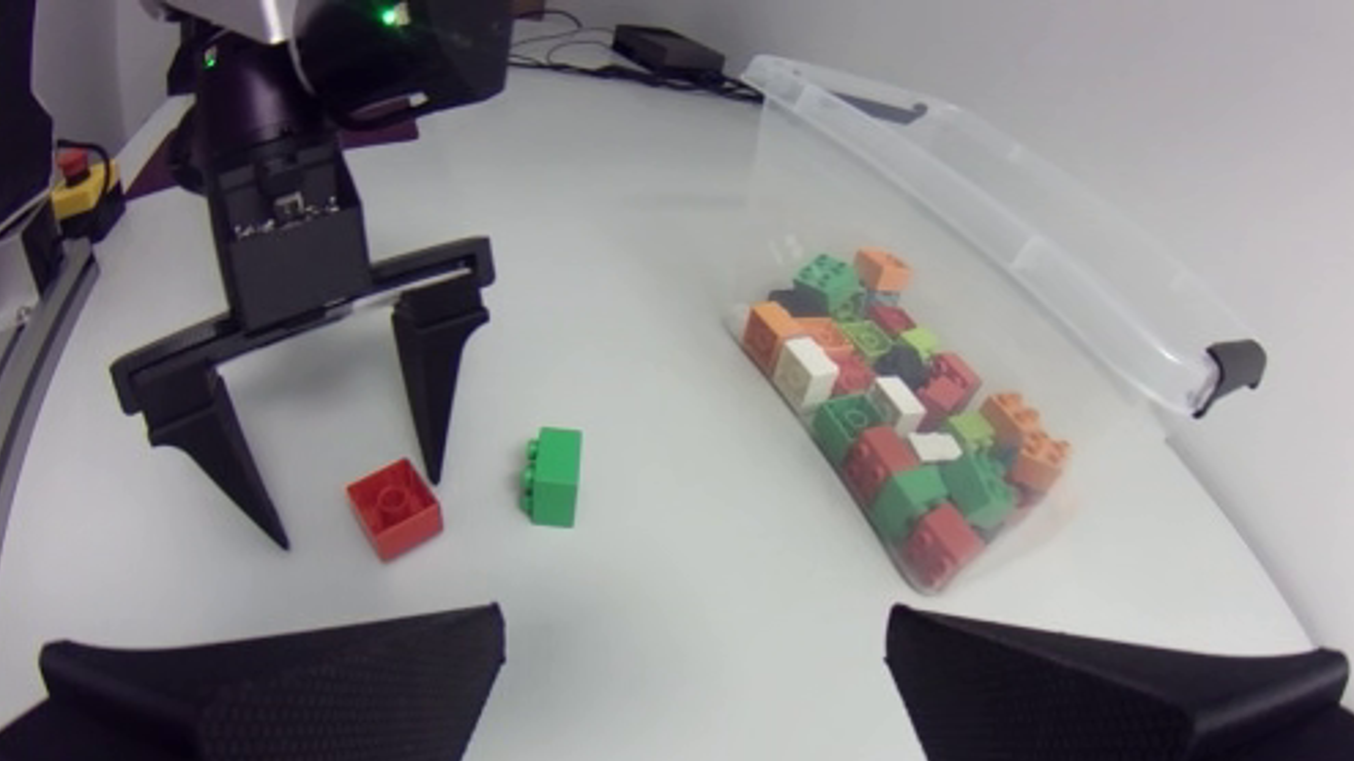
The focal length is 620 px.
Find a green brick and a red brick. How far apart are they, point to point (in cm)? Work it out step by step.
Green brick: at (559, 472), depth ≈ 25.5 cm
Red brick: at (395, 513), depth ≈ 23.7 cm
Difference in the image plane ≈ 7.0 cm
Depth difference = 25.5 - 23.7 = 1.8 cm
Distance = √(difference in the image plane² + depth difference²) = √(7.0² + 1.8²) = 7.2 cm
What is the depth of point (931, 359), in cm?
24.9
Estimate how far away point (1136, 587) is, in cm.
33.7
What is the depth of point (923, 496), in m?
0.28
